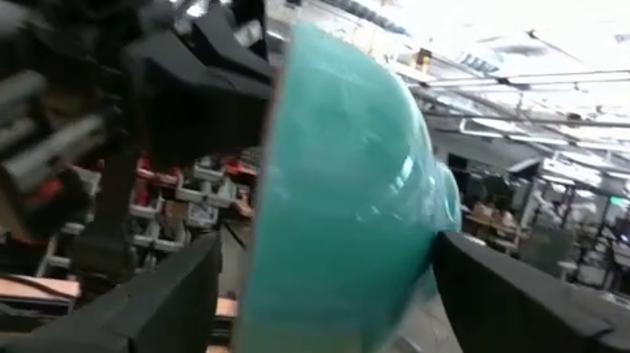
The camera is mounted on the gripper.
Find out if pixel 168,351 is farther than 1 in from the camera
Answer:
Yes.
So how far away from us is pixel 217,327 in this picture? (Unit: inches)
Answer:
27.7 in.
How far is pixel 168,351 from pixel 214,184? (Unit: inches)
Answer:
93.2 in.
What's the distance from my viewpoint to pixel 34,203? (Unit: inches)
Answer:
5.8 in.
What's the distance to pixel 508,121 from the camera position? (Unit: inches)
Answer:
214.7 in.
How much farther into the scene does pixel 98,246 lie than pixel 334,99? (Unit: inches)
Answer:
18.9 in.
what depth is pixel 214,184 at
(Unit: inches)
Answer:
93.3 in.
